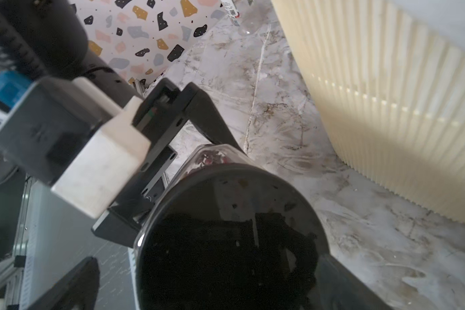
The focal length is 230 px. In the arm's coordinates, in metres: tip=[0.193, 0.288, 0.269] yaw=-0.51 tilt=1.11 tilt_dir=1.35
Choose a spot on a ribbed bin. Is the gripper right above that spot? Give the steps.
Ribbed bin: pixel (429, 124)
Spot straight below the gripper: (311, 287)
Gap right in the image ~ 0.110 m
Gap up in the image ~ 0.068 m
Image right, in the arm's axes = (cos(yaw), sin(yaw)) = (cos(-0.51), sin(-0.51)) = (0.873, -0.488)
Image up, in the arm's axes = (-sin(yaw), cos(yaw)) = (0.488, 0.873)
Move = gap right * image right + gap up * image up = 0.110 * (0.873, -0.488) + 0.068 * (0.488, 0.873) = (0.129, 0.006) m
Target = tip + move = (0.193, 0.288) + (0.129, 0.006) = (0.322, 0.294) m
Distance to move = sqrt(0.129**2 + 0.006**2) = 0.129 m
Lined up (within 0.02 m)? 0.129 >= 0.02, so no
